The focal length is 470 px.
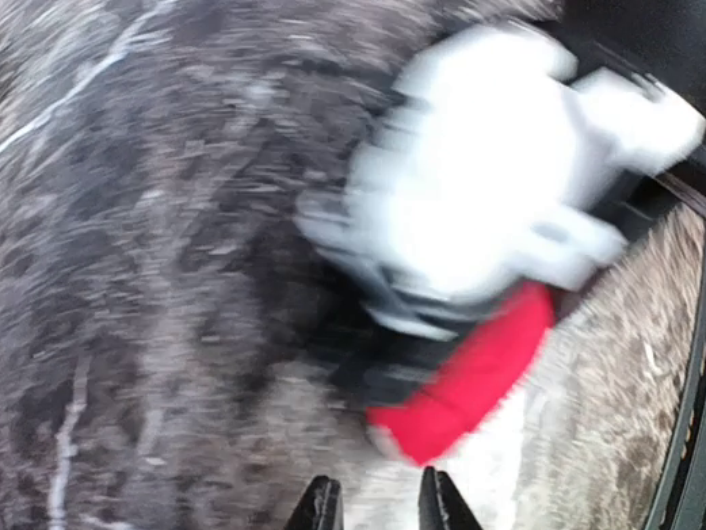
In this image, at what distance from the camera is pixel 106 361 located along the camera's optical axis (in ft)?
0.517

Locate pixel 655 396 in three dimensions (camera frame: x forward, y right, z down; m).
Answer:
(0.177, 0.138, 0.062)

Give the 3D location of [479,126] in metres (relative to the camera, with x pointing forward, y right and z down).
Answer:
(0.077, 0.022, -0.024)

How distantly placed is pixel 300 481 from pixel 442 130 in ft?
0.429

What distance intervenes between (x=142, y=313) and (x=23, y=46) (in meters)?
0.182

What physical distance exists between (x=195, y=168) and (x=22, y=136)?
99 millimetres

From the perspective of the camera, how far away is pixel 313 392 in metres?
0.164

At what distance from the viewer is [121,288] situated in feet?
0.549

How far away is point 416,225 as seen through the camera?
70mm

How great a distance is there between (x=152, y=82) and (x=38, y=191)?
0.247 ft

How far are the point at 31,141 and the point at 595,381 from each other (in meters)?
0.281

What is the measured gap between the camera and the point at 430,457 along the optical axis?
0.135 m

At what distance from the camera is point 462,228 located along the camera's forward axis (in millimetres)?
69

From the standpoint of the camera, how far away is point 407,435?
13.2 cm

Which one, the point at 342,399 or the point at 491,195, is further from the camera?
the point at 342,399

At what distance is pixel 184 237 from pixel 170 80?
3.29 inches

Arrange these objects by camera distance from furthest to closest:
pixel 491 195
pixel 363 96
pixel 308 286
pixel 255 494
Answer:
pixel 363 96 > pixel 308 286 > pixel 255 494 > pixel 491 195

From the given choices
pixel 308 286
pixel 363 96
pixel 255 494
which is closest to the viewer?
pixel 255 494

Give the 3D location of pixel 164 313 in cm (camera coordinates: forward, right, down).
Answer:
(16.6, -7.1, 1.9)

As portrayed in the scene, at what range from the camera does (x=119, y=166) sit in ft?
0.602

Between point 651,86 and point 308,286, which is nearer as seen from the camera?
point 651,86

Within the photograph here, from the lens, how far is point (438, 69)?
86 millimetres

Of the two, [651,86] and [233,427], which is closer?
[651,86]
